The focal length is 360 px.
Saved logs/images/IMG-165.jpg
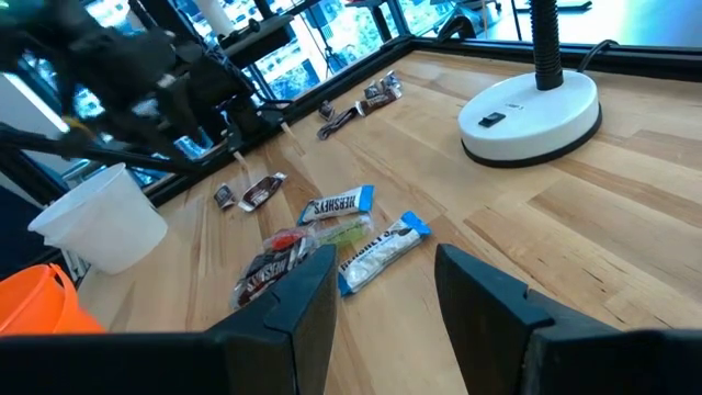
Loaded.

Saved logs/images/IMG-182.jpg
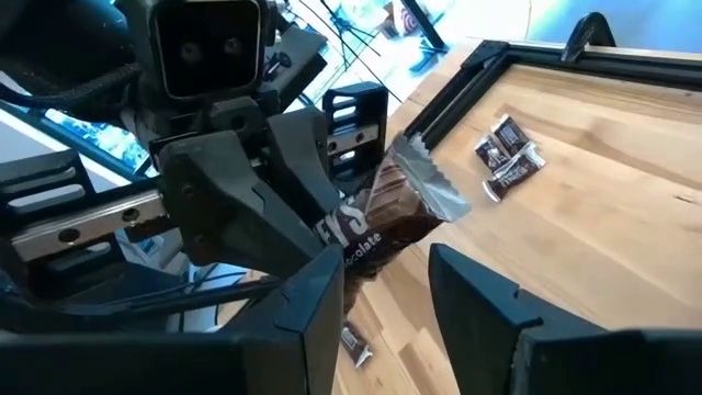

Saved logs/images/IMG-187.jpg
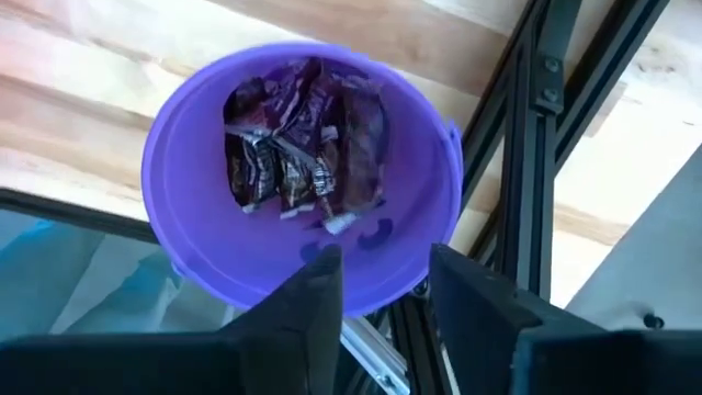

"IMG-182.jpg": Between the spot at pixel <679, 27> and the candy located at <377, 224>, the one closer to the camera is the candy located at <377, 224>.
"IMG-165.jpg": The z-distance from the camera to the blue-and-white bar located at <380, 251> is 30 centimeters.
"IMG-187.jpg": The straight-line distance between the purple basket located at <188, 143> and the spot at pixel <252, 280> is 8 centimeters.
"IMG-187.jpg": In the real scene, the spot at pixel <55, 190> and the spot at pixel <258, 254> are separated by 20 centimeters, point to point.
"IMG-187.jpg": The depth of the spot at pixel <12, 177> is 28 centimeters.
